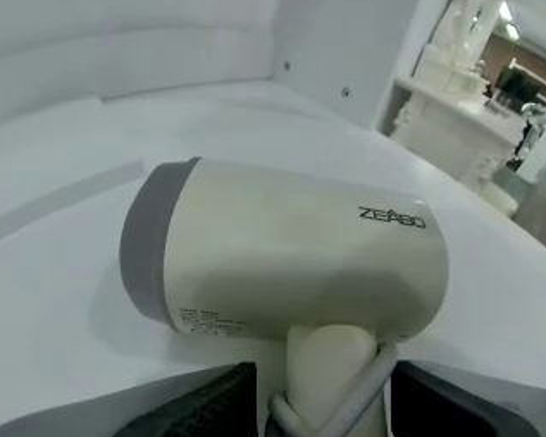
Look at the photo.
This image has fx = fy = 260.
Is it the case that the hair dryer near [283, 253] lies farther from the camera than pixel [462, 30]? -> no
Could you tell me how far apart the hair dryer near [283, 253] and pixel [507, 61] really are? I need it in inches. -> approx 224.7 inches
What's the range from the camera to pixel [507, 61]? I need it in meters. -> 3.061 meters or so.
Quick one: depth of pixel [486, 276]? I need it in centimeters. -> Maybe 17.4 centimeters.
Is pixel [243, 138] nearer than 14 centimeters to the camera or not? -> no
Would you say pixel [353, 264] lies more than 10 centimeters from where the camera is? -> no
